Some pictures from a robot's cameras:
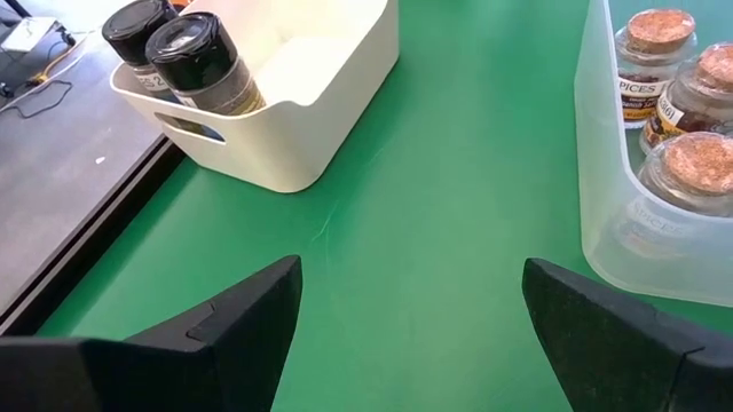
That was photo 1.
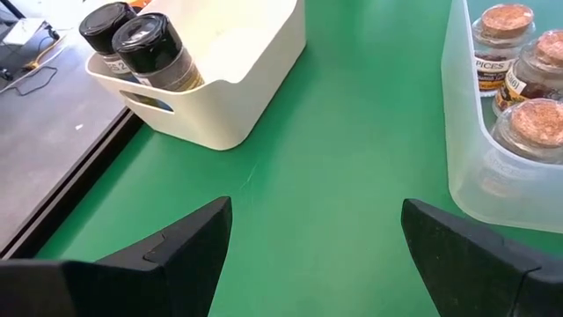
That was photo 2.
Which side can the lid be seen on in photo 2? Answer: Left.
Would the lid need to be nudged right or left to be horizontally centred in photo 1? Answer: Right.
